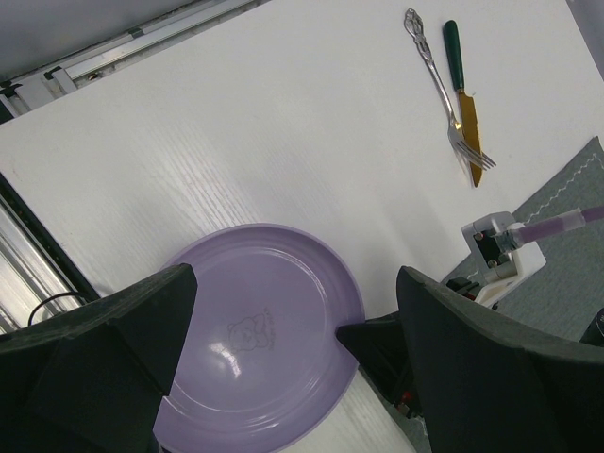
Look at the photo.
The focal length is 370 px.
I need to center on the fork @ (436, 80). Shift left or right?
Right.
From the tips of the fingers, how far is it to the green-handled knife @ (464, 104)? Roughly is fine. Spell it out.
Fifteen inches.
